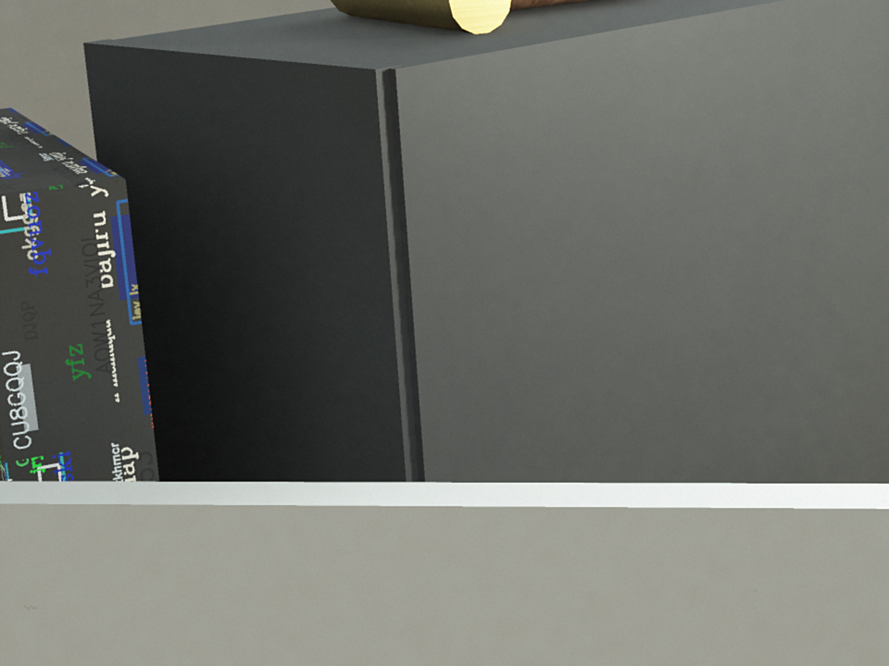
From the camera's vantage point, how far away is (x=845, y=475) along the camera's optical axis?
84.1cm

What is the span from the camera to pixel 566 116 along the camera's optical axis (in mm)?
690

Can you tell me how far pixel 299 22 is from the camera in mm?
799

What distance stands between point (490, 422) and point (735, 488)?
149 mm

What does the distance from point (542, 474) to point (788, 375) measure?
0.146 meters

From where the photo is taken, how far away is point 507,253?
2.236 ft

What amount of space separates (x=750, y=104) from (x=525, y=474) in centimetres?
18.0

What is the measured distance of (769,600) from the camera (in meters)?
0.550

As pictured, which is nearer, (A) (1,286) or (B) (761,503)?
(B) (761,503)

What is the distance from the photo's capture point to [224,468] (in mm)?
763

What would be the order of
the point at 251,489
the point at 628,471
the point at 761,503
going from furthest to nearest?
the point at 628,471 → the point at 251,489 → the point at 761,503

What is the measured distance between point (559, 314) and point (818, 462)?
183mm

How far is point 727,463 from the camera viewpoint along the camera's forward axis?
784 millimetres

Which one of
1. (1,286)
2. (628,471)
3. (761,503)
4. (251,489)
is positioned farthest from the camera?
(628,471)

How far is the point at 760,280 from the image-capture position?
0.779 metres

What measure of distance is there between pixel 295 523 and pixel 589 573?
3.54 inches

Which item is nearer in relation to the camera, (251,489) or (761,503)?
(761,503)

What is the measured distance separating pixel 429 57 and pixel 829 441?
284mm

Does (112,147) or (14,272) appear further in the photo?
(112,147)

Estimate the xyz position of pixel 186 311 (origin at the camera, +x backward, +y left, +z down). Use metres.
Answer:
(-0.758, 0.104, -0.009)

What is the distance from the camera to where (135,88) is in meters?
0.749

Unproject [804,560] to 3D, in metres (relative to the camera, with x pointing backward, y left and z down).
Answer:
(-0.544, -0.104, 0.066)

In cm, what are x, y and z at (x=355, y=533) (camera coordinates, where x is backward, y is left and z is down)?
(-56.8, 2.7, 6.1)
